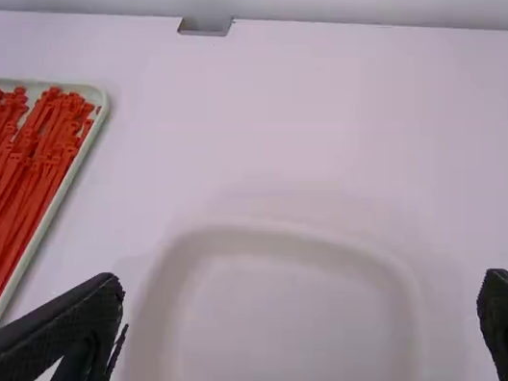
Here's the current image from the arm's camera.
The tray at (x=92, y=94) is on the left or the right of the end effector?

left

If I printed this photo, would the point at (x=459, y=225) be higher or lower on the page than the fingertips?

higher

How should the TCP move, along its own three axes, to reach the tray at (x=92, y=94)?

0.225 metres to the left / 0.045 metres down / 0.318 metres forward

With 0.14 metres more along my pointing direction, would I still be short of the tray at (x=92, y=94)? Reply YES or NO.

YES

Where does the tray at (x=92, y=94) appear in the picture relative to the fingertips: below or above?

above

